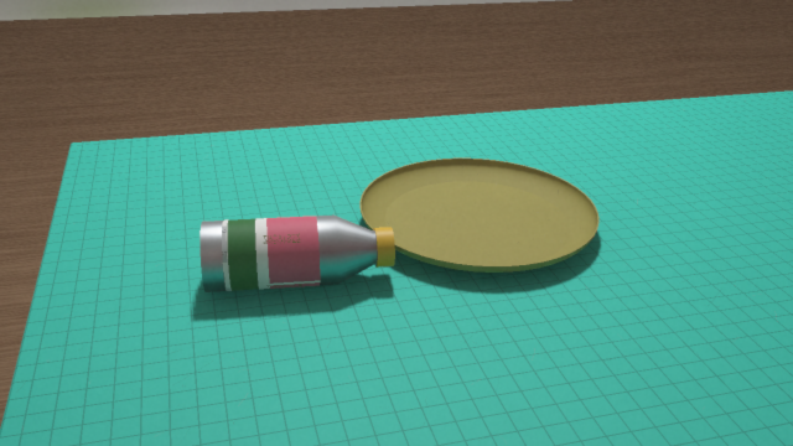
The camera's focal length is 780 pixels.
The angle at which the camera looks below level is 28°.
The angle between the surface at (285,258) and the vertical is 21°.
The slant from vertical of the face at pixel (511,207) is 90°.
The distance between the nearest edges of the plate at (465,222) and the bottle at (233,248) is 6 millimetres.
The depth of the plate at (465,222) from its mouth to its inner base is 15 millimetres.
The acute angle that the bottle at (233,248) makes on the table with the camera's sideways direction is 9°.
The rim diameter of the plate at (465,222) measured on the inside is 203 millimetres.
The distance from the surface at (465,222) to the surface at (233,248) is 219 millimetres.
